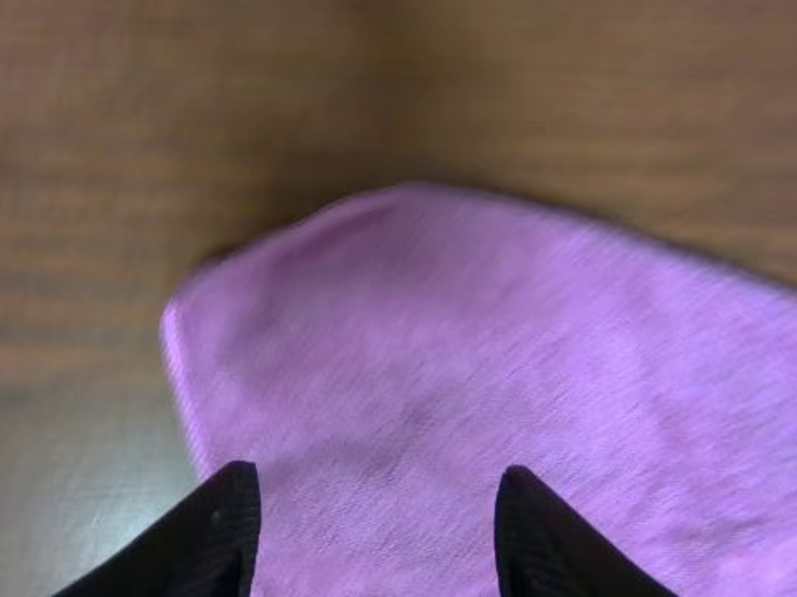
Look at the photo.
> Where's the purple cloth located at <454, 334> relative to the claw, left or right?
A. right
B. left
A. right
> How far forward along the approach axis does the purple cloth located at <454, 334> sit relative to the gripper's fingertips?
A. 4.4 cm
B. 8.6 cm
B. 8.6 cm
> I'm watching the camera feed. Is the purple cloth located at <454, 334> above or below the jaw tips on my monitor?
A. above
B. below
A. above
